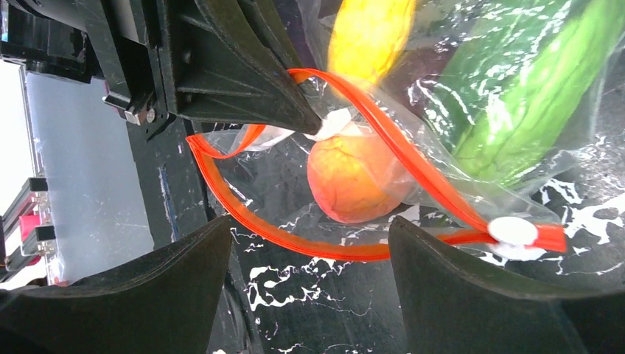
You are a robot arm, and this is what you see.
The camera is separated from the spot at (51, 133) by 66 centimeters.
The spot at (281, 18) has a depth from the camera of 28 centimeters.
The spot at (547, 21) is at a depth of 16 centimeters.
